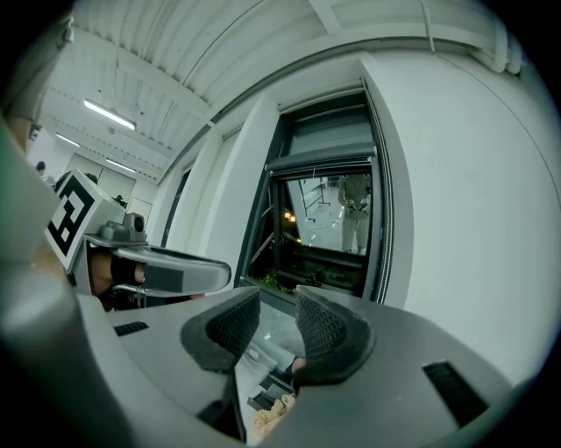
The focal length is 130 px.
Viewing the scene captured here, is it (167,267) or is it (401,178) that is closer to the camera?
(167,267)

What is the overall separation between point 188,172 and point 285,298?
304.2cm

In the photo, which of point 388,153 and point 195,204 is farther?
point 195,204

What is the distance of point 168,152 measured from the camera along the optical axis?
236.8 cm

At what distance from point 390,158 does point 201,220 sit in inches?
58.40

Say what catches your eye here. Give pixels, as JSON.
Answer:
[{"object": "grey band", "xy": [323, 157]}]

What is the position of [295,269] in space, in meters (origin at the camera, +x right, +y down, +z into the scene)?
(0.141, 0.419, 1.136)

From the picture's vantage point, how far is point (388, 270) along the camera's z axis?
0.369 meters

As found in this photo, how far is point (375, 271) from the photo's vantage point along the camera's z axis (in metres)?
0.430

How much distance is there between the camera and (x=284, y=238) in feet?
3.662

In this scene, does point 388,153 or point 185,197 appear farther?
point 185,197

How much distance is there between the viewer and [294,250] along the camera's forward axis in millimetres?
1312

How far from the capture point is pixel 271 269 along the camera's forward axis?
112.2 cm

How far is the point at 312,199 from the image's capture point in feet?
3.946

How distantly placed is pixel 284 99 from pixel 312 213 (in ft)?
3.579

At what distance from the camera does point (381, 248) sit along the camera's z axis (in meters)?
0.438

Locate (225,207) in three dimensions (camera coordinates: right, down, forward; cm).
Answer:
(-29.8, -8.3, 69.8)

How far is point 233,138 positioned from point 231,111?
353mm
